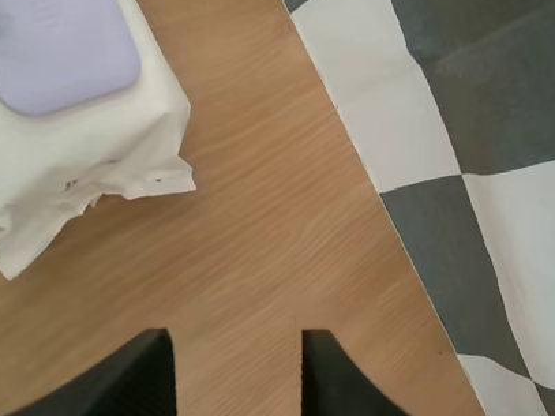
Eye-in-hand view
How much distance separates the camera from point 182,202?
A. 33.7cm
B. 65.8cm

A. 33.7cm

What's the distance to point 137,107 from the camera position?
A. 162.0cm
B. 88.0cm
C. 26.0cm
D. 47.9cm

C. 26.0cm

For this image, determine the depth of point 532,77.
A. 11.9cm
B. 26.2cm
C. 17.7cm

B. 26.2cm

how far point 157,97 from point 102,153
A. 3.9cm
B. 18.8cm
C. 1.8cm
D. 8.5cm

A. 3.9cm

Estimate the distance from the camera to point 157,97.
A. 48.3cm
B. 14.6cm
C. 26.5cm

C. 26.5cm

Quick one: depth of point 102,153?
A. 17.4cm
B. 25.5cm

B. 25.5cm

Between point 116,2 and point 532,77, how far is it?
A. 96.6cm
B. 21.0cm
C. 45.0cm
D. 207.3cm

B. 21.0cm

